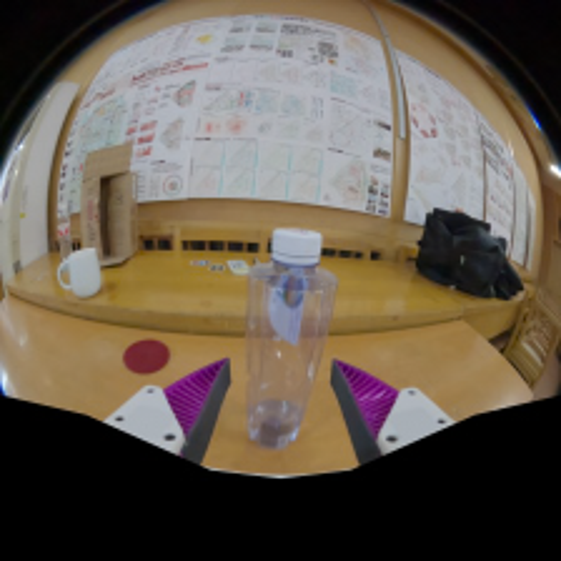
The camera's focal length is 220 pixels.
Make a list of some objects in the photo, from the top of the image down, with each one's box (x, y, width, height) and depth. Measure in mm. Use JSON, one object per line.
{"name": "clear plastic bottle", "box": [245, 228, 93, 220], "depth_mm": 131}
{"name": "red round coaster", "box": [123, 341, 47, 32], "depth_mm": 301}

